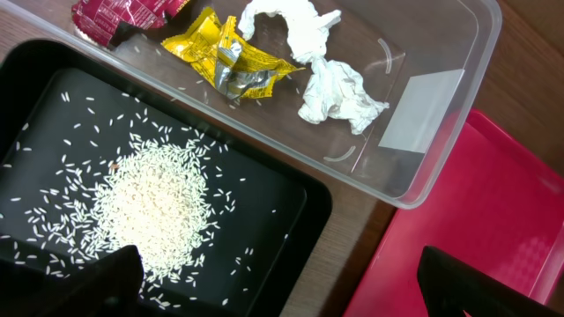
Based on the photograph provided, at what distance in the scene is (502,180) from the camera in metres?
0.38

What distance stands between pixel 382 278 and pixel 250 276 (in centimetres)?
15.9

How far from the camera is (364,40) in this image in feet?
0.99

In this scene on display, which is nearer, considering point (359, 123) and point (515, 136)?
point (359, 123)

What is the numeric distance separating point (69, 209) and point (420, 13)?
1.165ft

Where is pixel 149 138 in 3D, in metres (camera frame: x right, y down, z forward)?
(-0.117, -0.018, 0.250)

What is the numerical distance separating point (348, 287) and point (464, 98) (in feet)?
0.76

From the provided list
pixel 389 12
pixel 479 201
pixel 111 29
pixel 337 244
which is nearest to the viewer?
pixel 111 29

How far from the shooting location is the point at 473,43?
0.24 m

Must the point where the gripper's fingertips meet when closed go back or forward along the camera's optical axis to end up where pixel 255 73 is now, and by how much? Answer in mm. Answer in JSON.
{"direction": "forward", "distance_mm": 147}

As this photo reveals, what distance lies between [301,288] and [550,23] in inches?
18.67

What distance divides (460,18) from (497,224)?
0.938ft

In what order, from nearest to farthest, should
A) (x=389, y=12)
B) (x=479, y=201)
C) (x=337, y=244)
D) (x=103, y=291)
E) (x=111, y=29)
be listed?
(x=103, y=291) < (x=111, y=29) < (x=389, y=12) < (x=337, y=244) < (x=479, y=201)

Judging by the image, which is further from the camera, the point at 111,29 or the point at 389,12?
the point at 389,12

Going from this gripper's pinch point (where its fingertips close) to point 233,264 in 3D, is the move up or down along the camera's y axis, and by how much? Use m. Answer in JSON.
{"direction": "down", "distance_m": 0.070}

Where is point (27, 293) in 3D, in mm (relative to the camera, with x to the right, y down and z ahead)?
(-207, 109, 230)

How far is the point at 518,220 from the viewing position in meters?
0.39

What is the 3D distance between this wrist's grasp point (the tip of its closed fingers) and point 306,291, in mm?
243

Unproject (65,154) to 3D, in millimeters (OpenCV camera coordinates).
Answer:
(-179, -4, 233)

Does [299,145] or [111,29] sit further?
[299,145]

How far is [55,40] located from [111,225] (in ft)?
0.49

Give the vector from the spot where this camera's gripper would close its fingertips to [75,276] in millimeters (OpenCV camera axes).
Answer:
(-50, -5, -25)

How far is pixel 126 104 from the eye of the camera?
243mm

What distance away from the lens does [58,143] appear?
23.1cm

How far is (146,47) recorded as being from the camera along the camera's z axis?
24.4cm

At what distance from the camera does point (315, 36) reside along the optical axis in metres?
0.26

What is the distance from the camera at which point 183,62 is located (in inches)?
9.99
